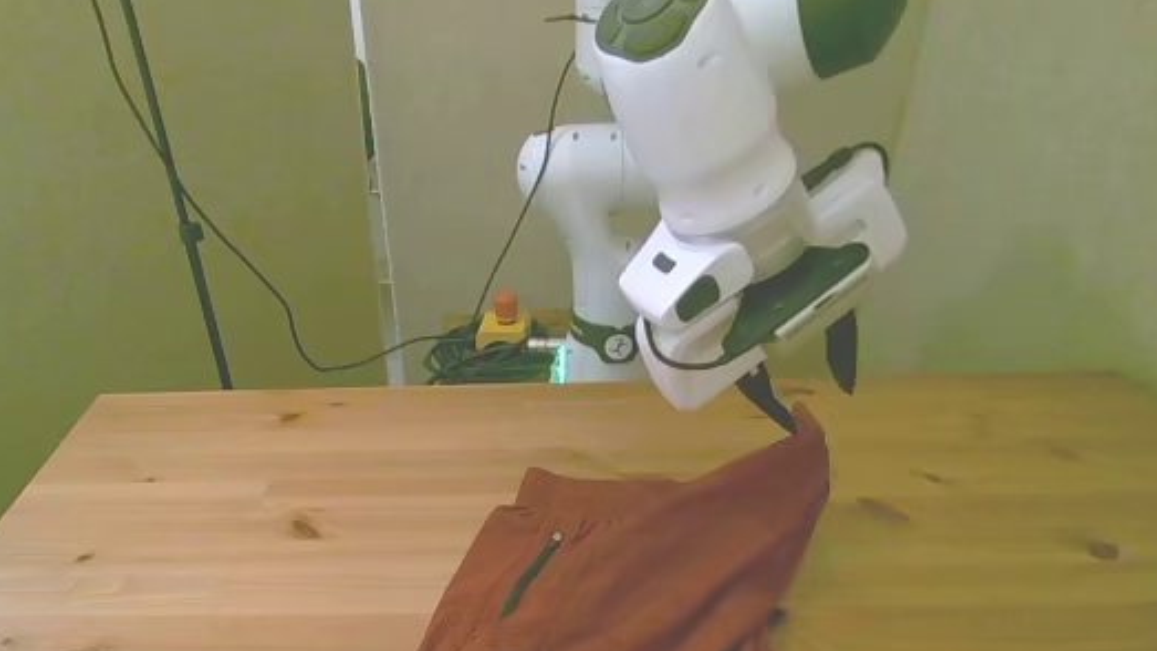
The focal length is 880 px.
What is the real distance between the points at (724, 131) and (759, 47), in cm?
8.4
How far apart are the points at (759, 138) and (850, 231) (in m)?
0.130
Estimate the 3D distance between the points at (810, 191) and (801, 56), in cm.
8.6
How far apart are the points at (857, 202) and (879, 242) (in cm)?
4.1
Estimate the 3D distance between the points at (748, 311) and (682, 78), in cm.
18.1
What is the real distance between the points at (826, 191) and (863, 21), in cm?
10.6
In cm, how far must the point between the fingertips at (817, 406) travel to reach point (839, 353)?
5.3
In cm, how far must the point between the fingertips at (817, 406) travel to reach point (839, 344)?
6.1
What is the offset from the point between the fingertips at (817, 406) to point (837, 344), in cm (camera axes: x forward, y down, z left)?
-4.3, -4.3, 0.2
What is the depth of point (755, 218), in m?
0.522
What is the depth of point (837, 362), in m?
0.662
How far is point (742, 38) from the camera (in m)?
0.473
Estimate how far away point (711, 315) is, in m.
0.569
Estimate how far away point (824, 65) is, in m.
0.533
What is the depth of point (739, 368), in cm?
61.6
